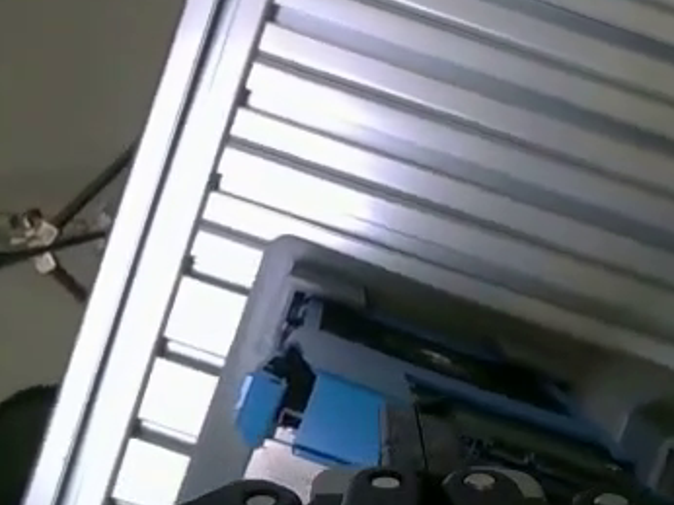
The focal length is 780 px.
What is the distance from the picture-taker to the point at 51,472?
0.36m

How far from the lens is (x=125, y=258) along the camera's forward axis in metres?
0.35

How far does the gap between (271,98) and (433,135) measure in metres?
0.07

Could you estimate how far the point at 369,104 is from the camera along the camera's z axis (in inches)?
13.54

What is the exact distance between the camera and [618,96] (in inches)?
13.36

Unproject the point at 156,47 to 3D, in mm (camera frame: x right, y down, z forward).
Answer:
(-270, -307, 1144)

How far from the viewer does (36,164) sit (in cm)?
117.1

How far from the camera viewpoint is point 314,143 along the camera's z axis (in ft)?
1.14

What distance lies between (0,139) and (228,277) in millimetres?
956

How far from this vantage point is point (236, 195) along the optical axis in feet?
1.15

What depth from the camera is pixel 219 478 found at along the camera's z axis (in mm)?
352

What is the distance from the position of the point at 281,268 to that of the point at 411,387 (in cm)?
13.9

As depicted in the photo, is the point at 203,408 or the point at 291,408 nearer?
the point at 291,408

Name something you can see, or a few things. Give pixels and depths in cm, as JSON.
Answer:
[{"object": "disk", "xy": [324, 416], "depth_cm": 19.5}]

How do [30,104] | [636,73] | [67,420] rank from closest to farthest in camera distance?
[636,73]
[67,420]
[30,104]

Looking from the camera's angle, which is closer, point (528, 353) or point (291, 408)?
point (291, 408)

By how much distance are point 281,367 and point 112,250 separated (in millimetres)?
181

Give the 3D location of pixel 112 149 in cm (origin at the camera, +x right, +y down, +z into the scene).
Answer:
(-33.9, -15.6, 116.3)
